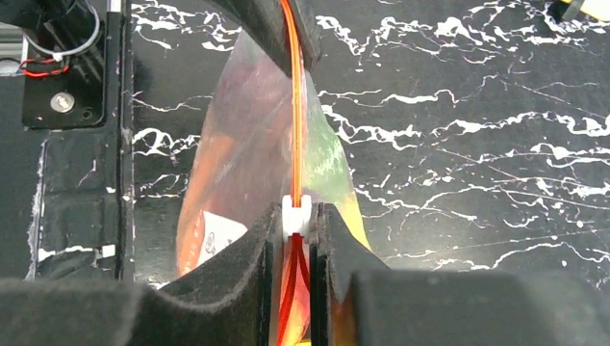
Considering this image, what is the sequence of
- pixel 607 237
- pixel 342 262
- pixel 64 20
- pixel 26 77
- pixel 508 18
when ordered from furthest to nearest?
pixel 508 18
pixel 607 237
pixel 26 77
pixel 64 20
pixel 342 262

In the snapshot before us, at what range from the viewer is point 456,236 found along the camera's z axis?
40.7cm

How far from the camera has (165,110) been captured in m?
0.41

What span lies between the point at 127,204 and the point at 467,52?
395mm

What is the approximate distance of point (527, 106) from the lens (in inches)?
18.14

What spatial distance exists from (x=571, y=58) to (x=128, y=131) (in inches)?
20.01

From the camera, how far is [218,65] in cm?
42.6

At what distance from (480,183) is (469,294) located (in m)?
0.43

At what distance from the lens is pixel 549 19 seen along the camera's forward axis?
1.642 feet

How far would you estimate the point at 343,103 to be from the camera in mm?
431

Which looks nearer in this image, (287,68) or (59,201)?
(287,68)

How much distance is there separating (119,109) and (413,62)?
0.31 meters

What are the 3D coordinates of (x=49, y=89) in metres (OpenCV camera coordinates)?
(-0.236, -0.078, 0.391)

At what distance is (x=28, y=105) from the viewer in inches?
15.16

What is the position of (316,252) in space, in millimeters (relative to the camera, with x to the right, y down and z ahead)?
(3, 19, 99)

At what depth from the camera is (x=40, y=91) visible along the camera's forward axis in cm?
39.0

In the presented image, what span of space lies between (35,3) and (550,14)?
21.52 inches

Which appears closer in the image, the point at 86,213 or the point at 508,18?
the point at 86,213

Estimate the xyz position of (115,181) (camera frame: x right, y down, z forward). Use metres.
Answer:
(-0.170, 0.008, 0.383)

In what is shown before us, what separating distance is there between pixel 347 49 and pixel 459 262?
0.25 meters

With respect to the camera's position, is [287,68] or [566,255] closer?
[287,68]

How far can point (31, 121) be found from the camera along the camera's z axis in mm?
382

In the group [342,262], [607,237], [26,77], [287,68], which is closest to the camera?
[342,262]
